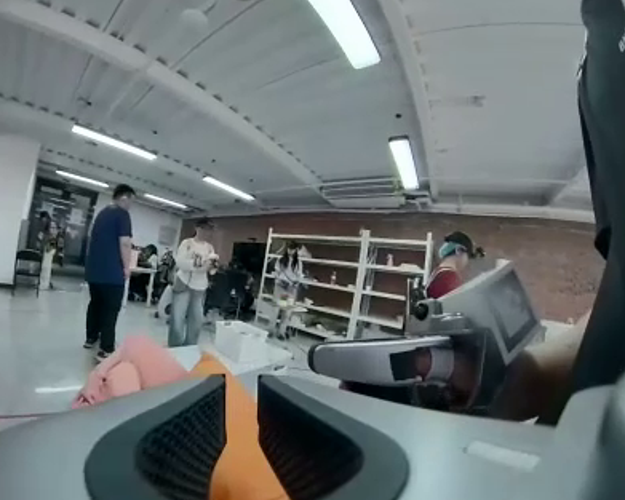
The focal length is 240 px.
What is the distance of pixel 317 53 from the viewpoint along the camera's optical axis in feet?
5.63

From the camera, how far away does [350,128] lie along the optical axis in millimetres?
2772

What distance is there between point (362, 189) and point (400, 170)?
129.8 cm

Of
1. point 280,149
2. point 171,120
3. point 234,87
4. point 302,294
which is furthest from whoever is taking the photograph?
point 302,294

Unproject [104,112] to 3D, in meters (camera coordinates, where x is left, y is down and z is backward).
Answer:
(2.559, -1.900, -2.152)

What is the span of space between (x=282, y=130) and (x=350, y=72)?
1204 mm

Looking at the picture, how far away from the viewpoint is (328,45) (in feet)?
5.36

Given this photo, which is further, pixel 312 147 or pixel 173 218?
pixel 173 218

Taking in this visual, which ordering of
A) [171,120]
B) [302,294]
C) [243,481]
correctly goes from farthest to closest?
[302,294], [171,120], [243,481]

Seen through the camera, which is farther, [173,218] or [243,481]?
[173,218]

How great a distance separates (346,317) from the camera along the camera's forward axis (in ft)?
13.38

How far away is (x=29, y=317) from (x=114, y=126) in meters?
2.89

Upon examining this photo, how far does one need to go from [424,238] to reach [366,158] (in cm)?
175.8

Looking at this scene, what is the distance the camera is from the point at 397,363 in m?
0.17

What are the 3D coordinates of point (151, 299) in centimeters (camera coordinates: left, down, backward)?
(308.5, 97.4, -391.3)

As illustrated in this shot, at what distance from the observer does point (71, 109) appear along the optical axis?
1.92m

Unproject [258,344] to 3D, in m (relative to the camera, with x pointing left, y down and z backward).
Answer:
(0.371, 0.689, -1.645)

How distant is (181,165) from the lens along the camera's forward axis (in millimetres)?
3820

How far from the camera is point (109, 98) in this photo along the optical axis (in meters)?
1.93

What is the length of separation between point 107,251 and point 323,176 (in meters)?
3.48

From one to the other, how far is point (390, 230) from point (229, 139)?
314.0 centimetres

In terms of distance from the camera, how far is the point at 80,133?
6.139 feet

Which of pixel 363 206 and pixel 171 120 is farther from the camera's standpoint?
pixel 363 206
